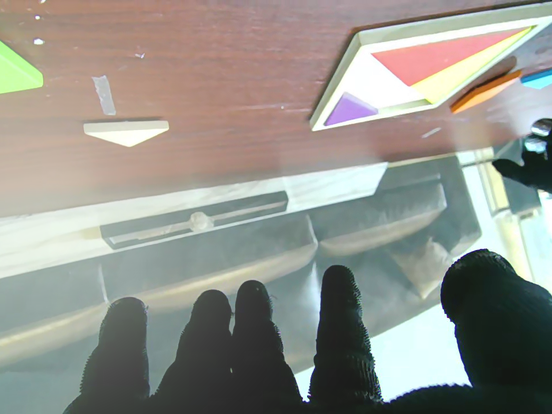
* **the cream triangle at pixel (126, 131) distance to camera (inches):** 11
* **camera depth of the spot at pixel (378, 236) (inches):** 32
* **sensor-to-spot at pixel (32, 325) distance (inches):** 19
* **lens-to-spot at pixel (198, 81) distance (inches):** 9
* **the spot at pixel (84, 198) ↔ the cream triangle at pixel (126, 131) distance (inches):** 11
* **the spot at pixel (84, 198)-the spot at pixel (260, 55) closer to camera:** spot at pixel (260, 55)
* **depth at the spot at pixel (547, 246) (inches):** 43
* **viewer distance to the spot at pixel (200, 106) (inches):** 11
